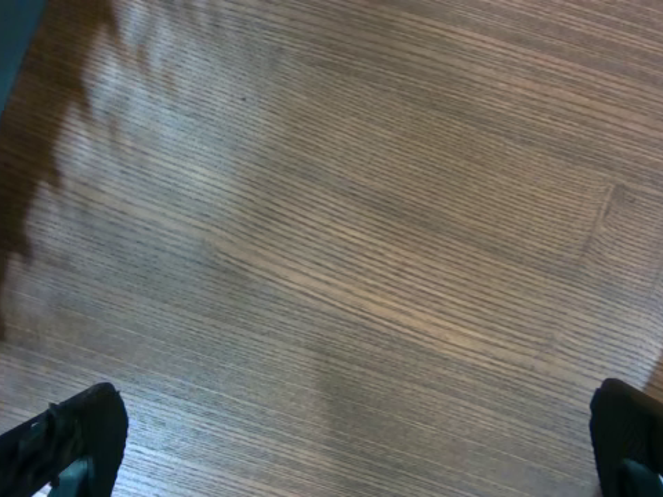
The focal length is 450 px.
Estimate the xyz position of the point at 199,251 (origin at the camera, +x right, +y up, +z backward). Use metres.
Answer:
(-0.060, -0.002, -0.210)

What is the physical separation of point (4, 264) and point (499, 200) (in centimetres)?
23.1

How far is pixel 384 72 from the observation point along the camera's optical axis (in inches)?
8.05

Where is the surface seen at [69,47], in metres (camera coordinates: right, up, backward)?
(-0.121, 0.093, -0.214)

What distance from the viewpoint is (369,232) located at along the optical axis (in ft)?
0.673

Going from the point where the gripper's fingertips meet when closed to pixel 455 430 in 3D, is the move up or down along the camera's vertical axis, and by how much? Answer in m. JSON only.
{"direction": "down", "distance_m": 0.050}

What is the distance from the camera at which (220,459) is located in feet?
0.690

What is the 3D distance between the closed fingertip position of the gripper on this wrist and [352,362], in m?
0.113

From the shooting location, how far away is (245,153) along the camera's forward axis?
209mm

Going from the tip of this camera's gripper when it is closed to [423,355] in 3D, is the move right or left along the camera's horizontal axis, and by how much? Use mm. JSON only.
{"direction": "right", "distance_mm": 38}

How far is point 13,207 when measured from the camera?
21.5cm

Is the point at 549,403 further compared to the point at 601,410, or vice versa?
the point at 549,403

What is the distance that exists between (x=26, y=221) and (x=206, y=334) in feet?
0.324

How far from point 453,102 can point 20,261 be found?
214mm

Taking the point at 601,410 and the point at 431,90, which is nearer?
the point at 601,410

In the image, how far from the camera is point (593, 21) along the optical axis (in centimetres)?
19.8

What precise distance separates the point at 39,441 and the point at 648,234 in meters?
0.232

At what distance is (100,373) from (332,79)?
6.83 inches

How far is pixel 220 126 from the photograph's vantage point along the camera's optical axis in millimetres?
209

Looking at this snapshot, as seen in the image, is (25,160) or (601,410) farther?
(25,160)

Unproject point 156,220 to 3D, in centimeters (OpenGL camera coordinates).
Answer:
(-8.0, 1.3, -21.1)

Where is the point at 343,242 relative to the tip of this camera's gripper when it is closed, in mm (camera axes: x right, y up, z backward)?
(1, 37, -111)

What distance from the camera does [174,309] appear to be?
0.211 metres

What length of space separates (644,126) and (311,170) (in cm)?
15.5

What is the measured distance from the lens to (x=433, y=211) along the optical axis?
0.667ft
